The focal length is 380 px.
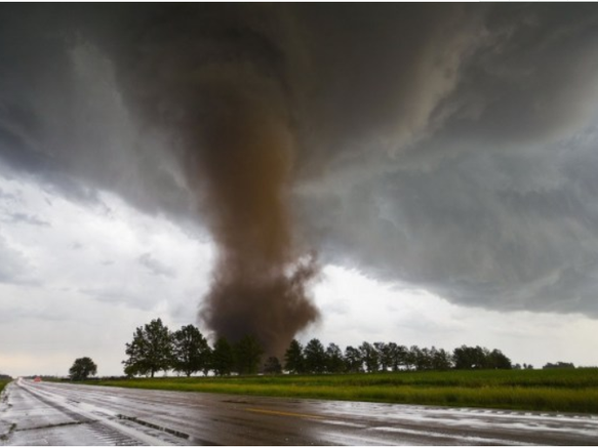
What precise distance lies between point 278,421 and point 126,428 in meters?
5.06

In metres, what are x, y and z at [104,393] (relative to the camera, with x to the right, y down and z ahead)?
(-21.80, 19.03, 41.41)

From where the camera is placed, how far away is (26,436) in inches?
457

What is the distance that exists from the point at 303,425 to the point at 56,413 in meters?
14.8

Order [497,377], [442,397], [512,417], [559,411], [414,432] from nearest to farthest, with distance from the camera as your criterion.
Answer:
[414,432]
[512,417]
[559,411]
[442,397]
[497,377]

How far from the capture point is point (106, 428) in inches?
496

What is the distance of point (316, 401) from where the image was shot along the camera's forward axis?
79.9 ft

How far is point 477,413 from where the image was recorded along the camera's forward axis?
49.9ft

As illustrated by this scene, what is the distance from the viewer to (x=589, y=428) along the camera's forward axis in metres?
10.5

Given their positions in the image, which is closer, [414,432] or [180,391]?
[414,432]

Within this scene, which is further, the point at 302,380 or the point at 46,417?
the point at 302,380

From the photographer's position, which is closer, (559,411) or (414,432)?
(414,432)

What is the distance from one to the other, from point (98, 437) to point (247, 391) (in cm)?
2925

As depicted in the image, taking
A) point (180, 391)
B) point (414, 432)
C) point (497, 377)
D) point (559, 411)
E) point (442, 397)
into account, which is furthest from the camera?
point (497, 377)

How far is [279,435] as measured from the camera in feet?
33.2

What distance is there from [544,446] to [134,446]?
9.16m

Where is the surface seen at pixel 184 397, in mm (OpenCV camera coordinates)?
(-9408, 14254, 30472)

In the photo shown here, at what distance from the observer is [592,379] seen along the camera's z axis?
37307 millimetres

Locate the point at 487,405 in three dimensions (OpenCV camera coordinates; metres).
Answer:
(9.69, 9.40, 19.66)

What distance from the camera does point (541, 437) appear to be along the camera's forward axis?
9.18 metres

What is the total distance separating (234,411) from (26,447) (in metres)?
8.97

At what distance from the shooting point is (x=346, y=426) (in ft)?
37.8

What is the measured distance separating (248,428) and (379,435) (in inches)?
160
